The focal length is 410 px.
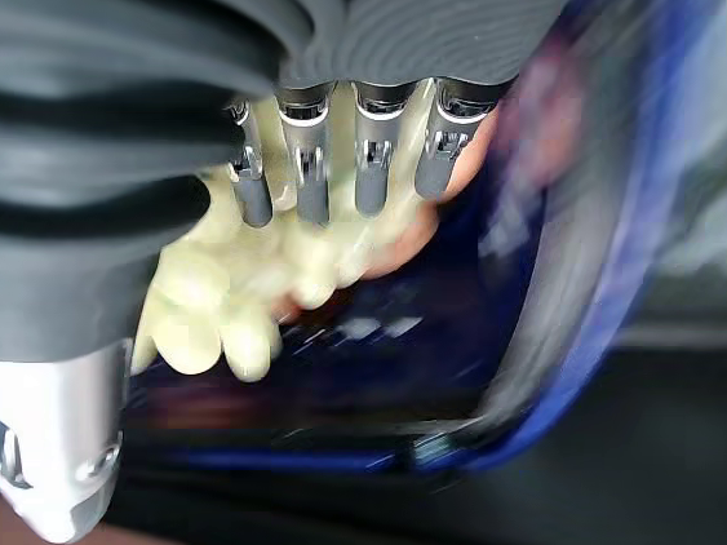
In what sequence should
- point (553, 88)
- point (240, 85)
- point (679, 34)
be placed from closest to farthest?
point (240, 85)
point (679, 34)
point (553, 88)

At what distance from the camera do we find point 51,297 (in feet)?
0.186

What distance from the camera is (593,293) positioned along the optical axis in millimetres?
145

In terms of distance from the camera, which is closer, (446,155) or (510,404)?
(446,155)

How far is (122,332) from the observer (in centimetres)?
6.9

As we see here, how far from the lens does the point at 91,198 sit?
0.053 m

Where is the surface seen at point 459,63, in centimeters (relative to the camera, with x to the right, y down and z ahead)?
(1.9, -4.1, 8.6)

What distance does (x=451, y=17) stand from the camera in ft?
0.242

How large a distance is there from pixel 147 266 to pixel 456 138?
0.097m

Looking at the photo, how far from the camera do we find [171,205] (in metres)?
0.063

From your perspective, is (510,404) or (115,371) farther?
(510,404)

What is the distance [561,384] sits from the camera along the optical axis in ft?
0.510

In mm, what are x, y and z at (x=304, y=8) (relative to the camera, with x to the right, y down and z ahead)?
(-9, -39, 64)

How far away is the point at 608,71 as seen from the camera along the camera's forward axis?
0.124m

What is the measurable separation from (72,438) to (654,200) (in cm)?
15.9

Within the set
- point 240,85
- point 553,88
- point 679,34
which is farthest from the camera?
point 553,88

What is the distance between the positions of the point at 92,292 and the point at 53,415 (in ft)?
0.094

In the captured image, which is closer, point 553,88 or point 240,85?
point 240,85

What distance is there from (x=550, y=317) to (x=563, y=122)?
2.51 inches

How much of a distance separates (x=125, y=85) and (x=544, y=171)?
145 mm

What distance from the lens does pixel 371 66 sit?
0.083 meters

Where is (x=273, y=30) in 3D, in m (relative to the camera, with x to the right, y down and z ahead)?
(-0.014, -0.036, 0.063)

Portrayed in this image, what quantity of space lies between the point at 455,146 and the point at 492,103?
0.022 meters
